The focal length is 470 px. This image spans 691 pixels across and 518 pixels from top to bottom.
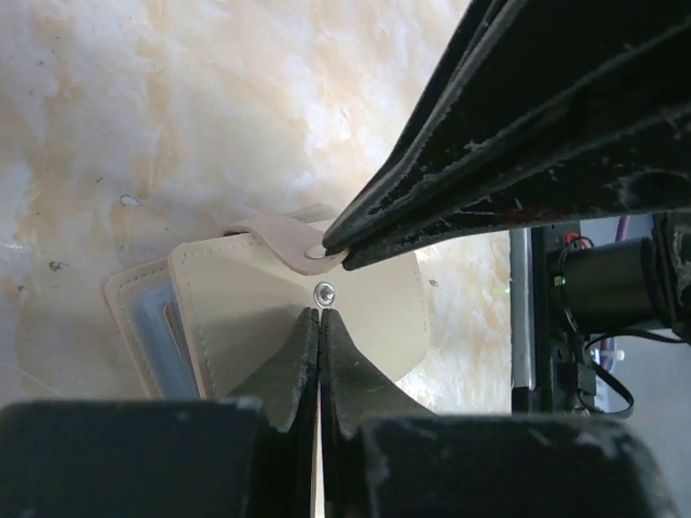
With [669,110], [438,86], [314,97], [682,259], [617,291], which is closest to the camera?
[669,110]

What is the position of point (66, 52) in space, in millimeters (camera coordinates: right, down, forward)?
(-87, -65, 139)

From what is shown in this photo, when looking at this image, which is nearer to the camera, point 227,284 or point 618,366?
point 227,284

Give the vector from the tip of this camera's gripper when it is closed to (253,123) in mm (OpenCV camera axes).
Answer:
(-29, -75, 39)

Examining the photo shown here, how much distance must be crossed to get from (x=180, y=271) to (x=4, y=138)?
0.204 ft

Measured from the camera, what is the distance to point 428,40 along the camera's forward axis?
0.309 m

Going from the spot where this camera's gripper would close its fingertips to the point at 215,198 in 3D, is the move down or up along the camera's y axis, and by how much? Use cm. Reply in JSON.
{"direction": "up", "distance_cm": 4.2}

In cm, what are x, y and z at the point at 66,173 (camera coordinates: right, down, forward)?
(-8.3, -2.5, 13.2)

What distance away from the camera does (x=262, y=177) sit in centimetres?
18.6

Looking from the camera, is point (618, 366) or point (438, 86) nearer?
point (438, 86)

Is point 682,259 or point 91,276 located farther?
point 682,259

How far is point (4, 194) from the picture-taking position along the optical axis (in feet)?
0.394

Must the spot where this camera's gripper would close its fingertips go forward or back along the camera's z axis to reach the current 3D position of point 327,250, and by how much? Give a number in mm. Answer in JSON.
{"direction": "back", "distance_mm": 20}

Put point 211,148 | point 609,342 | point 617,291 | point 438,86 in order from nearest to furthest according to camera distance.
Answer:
point 438,86
point 211,148
point 617,291
point 609,342

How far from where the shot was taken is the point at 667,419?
0.492 meters

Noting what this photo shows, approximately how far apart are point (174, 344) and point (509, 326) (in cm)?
22.7

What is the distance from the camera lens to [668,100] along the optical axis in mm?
63

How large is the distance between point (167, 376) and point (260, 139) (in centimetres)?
10.0

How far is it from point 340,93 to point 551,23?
0.584ft

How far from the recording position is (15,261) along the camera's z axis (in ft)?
0.390

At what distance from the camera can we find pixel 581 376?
1.089ft

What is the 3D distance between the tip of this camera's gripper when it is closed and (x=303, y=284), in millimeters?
12

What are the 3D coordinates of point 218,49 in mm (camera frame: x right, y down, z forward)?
(-51, -84, 183)

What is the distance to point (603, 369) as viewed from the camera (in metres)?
0.359

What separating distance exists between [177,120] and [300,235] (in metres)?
0.062

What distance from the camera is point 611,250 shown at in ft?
1.060
